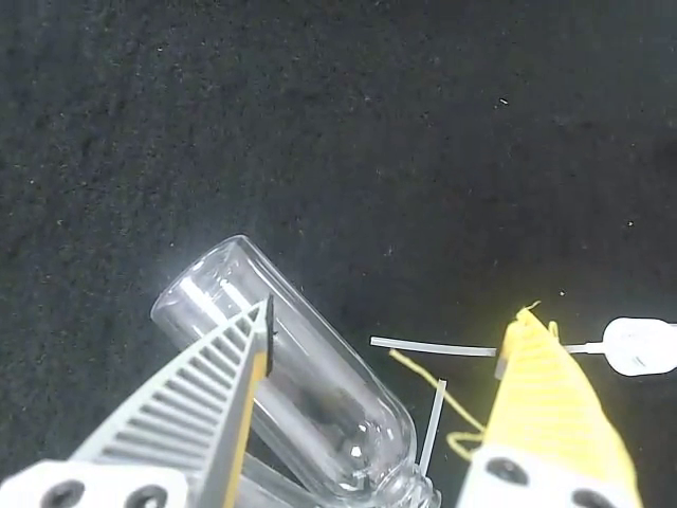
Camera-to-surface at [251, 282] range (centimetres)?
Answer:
Around 16.5 cm.
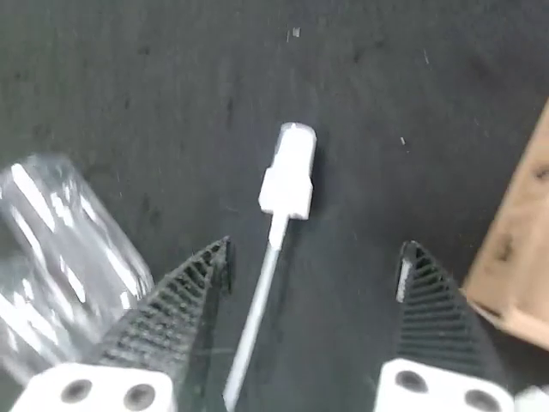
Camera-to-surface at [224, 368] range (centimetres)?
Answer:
Around 20.1 cm.
